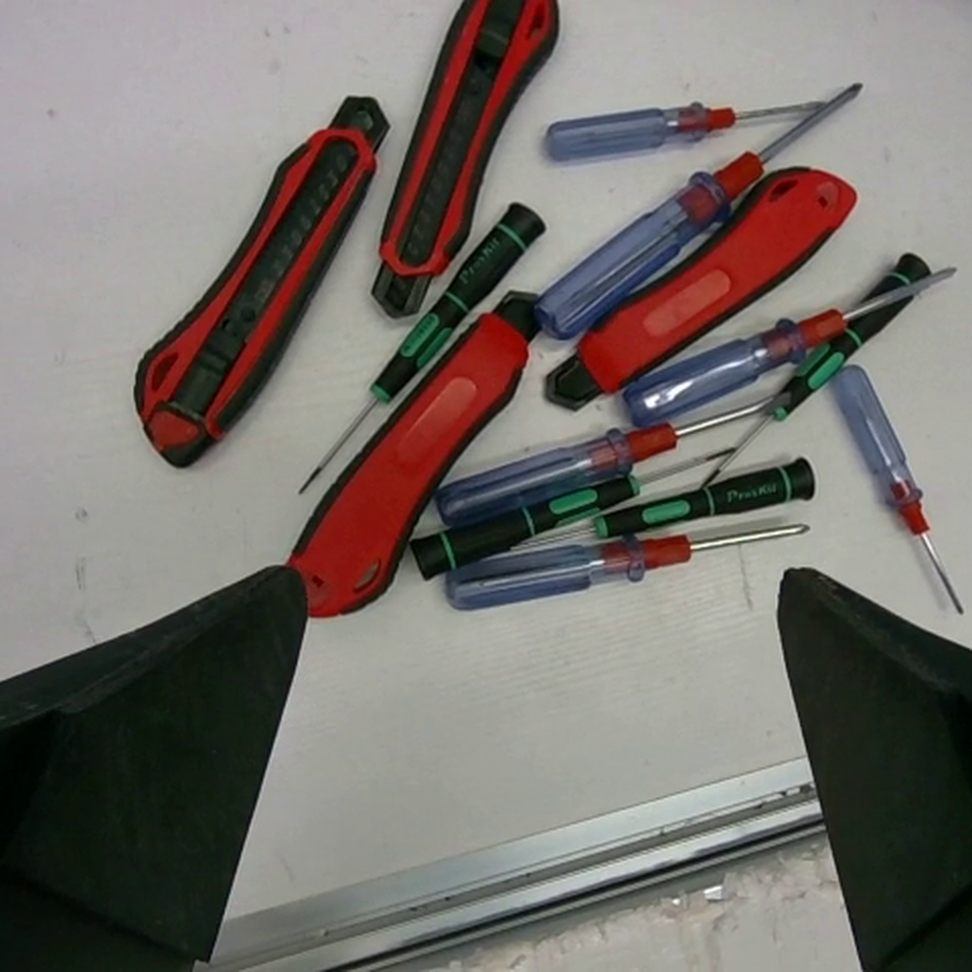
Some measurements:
The black-and-green screwdriver at (487,268): how far in front of the fingers, along the direction the hand points in inches?
7.5 inches or so.
Does reaching the black-and-green screwdriver at (487,268) mean moving the hand left or right?
Left, judging by the image.
